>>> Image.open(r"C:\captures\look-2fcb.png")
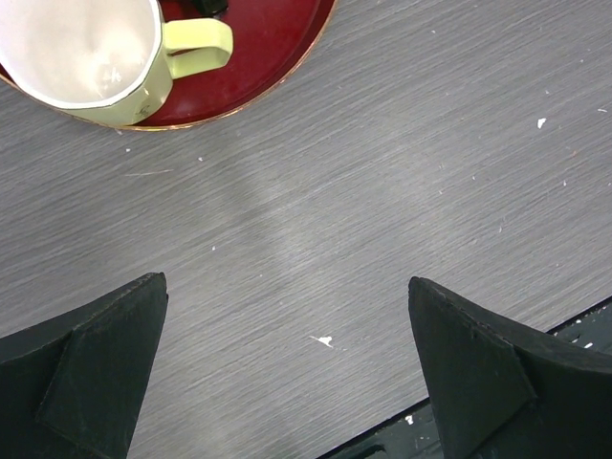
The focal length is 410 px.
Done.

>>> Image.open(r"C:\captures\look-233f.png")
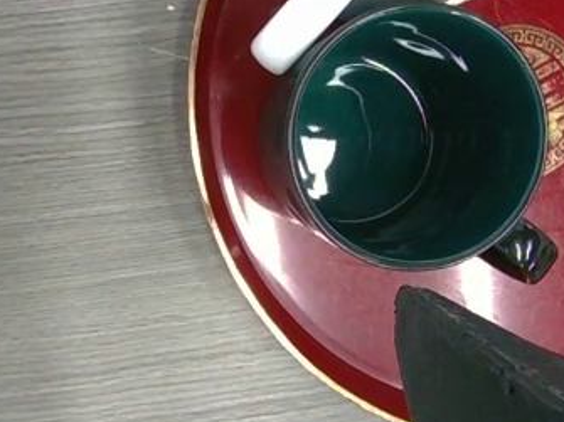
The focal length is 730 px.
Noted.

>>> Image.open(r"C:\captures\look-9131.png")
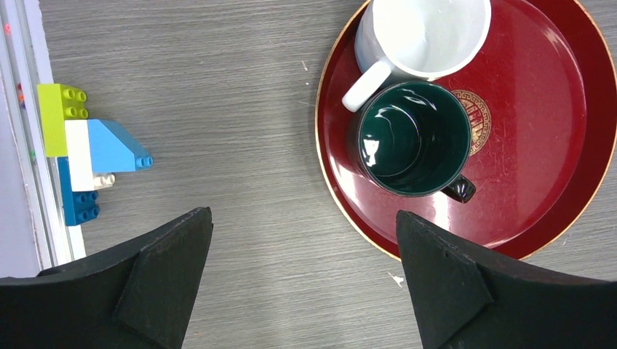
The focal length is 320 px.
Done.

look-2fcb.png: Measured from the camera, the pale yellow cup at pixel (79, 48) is 233mm away.
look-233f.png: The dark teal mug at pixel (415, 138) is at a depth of 325mm.
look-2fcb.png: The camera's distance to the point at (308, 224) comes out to 353mm.
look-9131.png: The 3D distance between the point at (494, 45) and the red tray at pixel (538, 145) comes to 116mm.
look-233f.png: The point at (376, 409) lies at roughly 316mm from the camera.
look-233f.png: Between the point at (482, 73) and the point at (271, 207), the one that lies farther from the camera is the point at (271, 207).
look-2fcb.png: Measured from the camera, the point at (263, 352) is 358mm away.
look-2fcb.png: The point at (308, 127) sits 344mm from the camera.
